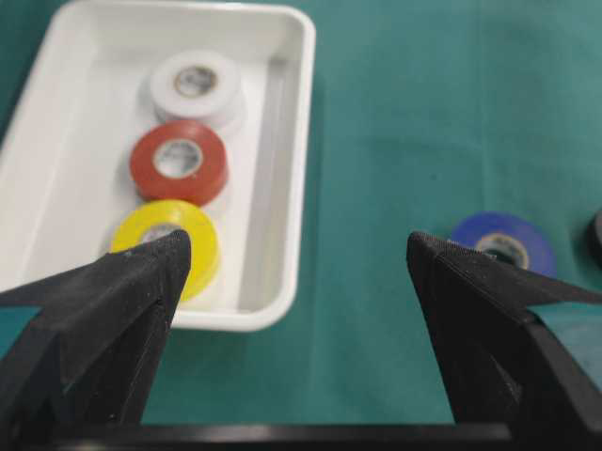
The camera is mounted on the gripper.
How much distance lies between the spot at pixel (546, 309) and the spot at pixel (92, 88), point to point, in inches?
Roughly 19.2 inches
For this image, is the spot at pixel (48, 309) less than 7 inches away from the camera? (Y/N)
Y
What depth would a depth sensor at the camera report for the spot at pixel (92, 88), in inches?
Roughly 20.4 inches
